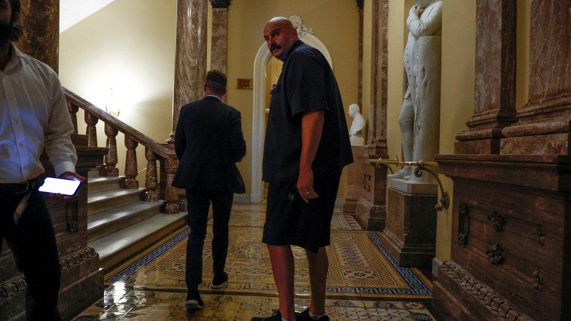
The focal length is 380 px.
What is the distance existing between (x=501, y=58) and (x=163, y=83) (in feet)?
24.7

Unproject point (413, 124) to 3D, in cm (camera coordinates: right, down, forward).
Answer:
(131, -37, 384)

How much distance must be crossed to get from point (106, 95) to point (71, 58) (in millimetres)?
1227

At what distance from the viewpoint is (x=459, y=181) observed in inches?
90.8

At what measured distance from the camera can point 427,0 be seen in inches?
140

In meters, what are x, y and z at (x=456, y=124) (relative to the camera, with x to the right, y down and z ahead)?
(1.22, -0.25, 2.69)

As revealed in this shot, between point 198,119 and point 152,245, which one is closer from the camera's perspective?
point 198,119

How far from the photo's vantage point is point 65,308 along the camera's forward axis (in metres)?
2.21

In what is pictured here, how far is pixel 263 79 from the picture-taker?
8.13 metres

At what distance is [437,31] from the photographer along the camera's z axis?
139 inches

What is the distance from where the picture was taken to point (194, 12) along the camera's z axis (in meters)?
5.68

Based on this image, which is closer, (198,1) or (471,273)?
(471,273)

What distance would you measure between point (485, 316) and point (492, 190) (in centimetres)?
61

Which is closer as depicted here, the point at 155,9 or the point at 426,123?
the point at 426,123

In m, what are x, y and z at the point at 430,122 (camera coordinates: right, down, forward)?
(1.37, -0.36, 3.56)

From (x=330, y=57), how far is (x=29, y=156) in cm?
723

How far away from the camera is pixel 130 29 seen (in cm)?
842

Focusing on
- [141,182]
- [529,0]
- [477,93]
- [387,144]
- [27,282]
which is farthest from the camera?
[141,182]

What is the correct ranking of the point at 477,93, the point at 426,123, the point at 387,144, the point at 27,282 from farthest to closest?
the point at 387,144, the point at 426,123, the point at 477,93, the point at 27,282

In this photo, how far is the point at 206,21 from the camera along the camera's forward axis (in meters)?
6.00

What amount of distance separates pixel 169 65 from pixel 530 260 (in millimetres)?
8049

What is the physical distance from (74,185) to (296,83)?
37.6 inches

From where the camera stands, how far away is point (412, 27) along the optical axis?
3.54m
